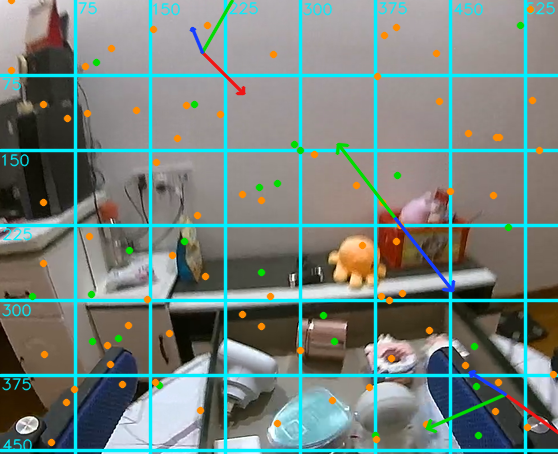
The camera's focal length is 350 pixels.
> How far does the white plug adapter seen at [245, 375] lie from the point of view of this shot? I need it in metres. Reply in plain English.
About 0.300 meters.
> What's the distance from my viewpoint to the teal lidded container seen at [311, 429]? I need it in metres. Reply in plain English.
The teal lidded container seen at [311, 429] sits about 0.242 meters away.
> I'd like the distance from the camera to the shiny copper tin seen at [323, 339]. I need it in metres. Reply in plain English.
I'd say 0.350 meters.
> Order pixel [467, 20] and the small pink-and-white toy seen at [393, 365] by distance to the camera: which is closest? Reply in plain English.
The small pink-and-white toy seen at [393, 365], by the look of it.
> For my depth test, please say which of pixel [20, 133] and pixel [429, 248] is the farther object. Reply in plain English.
Pixel [429, 248], by depth.
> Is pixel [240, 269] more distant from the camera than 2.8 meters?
No
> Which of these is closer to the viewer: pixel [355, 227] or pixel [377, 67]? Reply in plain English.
Looks like pixel [377, 67].
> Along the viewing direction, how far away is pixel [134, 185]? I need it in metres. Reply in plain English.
I'd estimate 1.299 meters.
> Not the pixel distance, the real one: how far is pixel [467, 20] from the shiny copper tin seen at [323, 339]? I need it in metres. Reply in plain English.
Looks like 1.499 meters.
